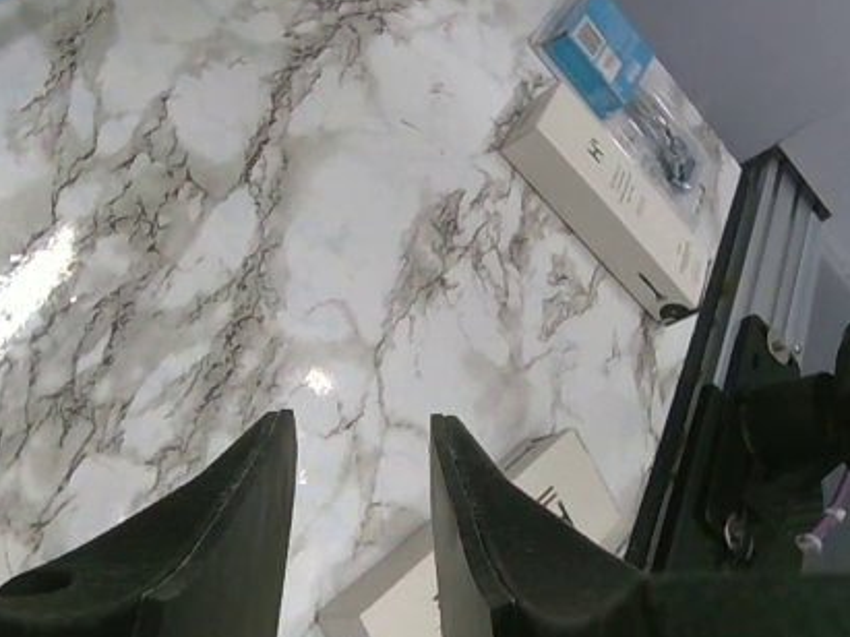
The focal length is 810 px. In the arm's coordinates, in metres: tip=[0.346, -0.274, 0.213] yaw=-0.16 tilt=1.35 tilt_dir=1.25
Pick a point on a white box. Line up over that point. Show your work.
White box: at (590, 180)
Where the gripper would land: (73, 562)
Gap right in the image ≈ 0.264 m
Gap up in the image ≈ 0.247 m
Image right, in the arm's axes = (cos(yaw), sin(yaw)) = (cos(-0.16), sin(-0.16)) = (0.987, -0.159)
Image up, in the arm's axes = (-sin(yaw), cos(yaw)) = (0.159, 0.987)
Move = gap right × image right + gap up × image up = 0.264 × (0.987, -0.159) + 0.247 × (0.159, 0.987) = (0.300, 0.202) m
New position = tip + move = (0.346, -0.274) + (0.300, 0.202) = (0.646, -0.072) m
Length of the move = √(0.300² + 0.202²) = 0.362 m
Already lined up (within 0.02 m)? 0.362 ≥ 0.02, so no
